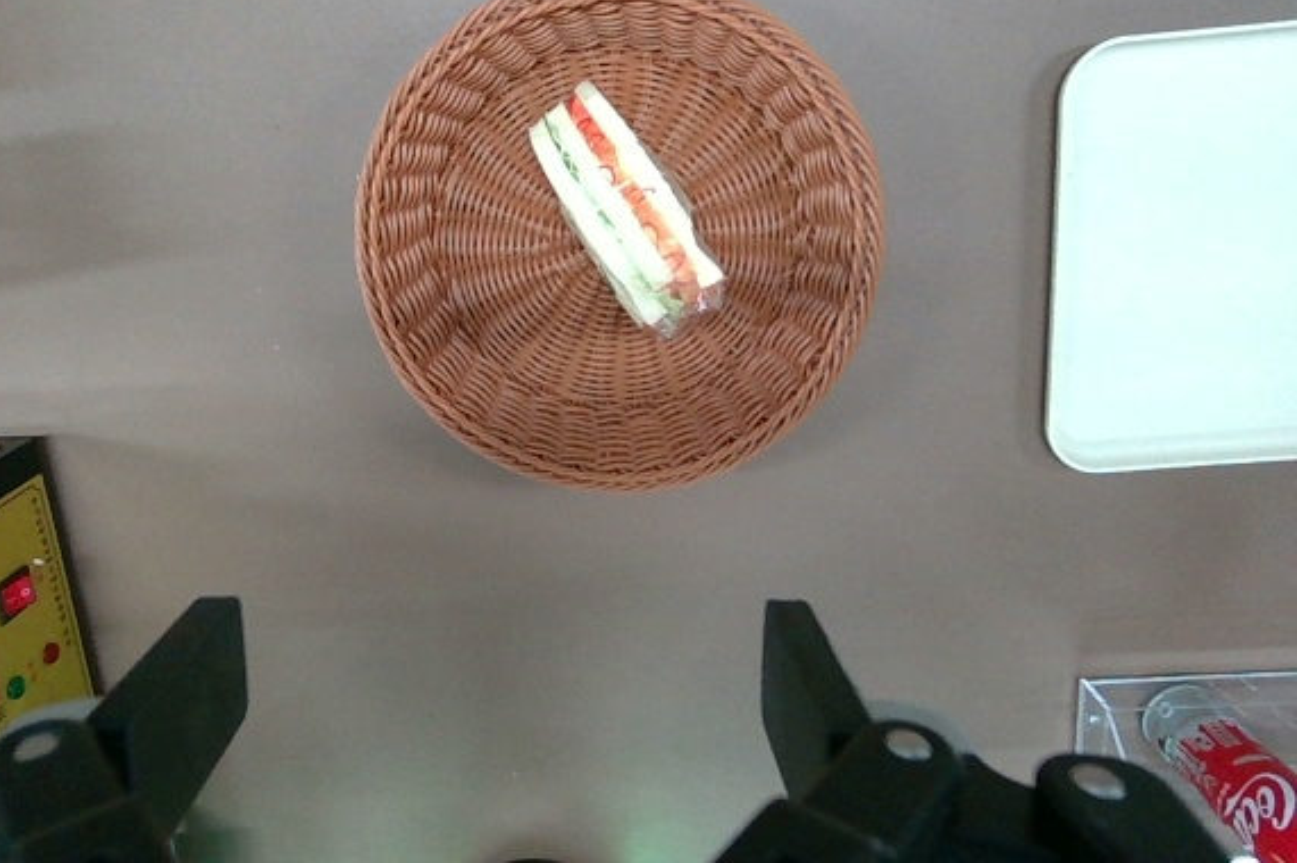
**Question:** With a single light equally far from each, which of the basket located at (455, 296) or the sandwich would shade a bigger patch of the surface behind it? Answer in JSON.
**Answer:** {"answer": "the basket"}

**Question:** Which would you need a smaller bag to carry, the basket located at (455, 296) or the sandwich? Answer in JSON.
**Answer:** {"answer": "the sandwich"}

